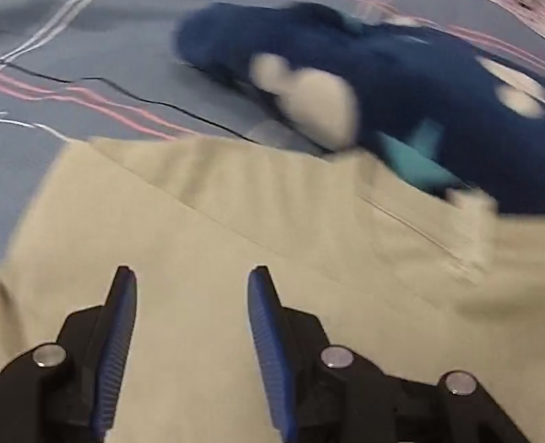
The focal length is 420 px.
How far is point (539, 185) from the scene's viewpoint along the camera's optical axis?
0.699 feet

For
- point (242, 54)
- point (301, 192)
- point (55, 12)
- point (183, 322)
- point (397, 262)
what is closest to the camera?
point (183, 322)

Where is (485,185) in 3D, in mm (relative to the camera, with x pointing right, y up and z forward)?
(129, 17, 230)

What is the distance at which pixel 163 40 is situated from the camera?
15.40 inches

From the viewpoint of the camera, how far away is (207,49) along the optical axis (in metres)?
0.319

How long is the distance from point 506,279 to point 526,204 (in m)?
0.045

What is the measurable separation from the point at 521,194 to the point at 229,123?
0.214 m

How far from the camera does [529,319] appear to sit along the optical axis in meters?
0.204

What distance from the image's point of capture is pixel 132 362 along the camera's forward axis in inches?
7.35

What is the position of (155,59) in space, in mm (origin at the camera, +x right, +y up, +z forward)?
(-108, 153, 366)

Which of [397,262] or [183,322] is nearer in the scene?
[183,322]

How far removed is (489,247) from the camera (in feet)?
0.726

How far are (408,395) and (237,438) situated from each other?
0.122 metres

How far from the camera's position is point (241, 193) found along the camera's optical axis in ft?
0.842

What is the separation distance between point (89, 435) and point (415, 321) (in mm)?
184

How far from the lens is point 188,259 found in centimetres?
22.5

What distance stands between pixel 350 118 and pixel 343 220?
0.070 metres

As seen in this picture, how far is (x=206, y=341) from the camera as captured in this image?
200mm

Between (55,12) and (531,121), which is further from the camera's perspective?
(55,12)

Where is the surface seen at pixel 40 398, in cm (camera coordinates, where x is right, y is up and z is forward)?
(-4.0, -3.4, 6.3)

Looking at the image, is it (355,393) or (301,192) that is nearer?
(355,393)

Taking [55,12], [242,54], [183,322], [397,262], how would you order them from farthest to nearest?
[55,12]
[242,54]
[397,262]
[183,322]

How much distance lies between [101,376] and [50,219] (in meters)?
0.174
